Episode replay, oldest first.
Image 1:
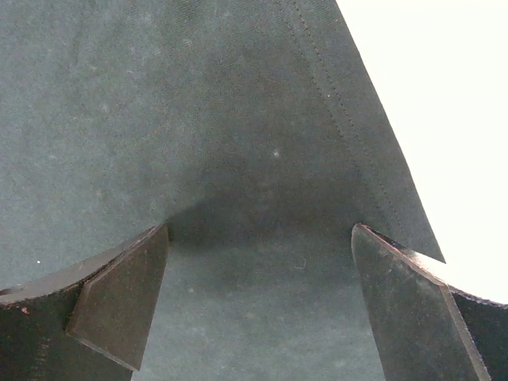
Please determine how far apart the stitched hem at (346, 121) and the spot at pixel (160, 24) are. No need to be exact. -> 0.08 m.
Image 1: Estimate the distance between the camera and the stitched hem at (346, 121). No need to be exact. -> 0.13 m.
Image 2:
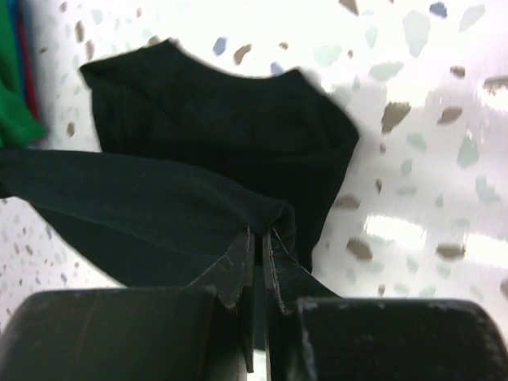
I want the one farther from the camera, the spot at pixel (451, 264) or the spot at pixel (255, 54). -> The spot at pixel (255, 54).
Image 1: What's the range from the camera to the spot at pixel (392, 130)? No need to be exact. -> 0.13 m.
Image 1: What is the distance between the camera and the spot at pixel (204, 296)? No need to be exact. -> 0.16 m.
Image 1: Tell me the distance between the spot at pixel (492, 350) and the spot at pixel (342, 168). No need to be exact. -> 0.09 m.
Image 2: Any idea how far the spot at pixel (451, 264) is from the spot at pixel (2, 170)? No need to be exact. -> 0.33 m.
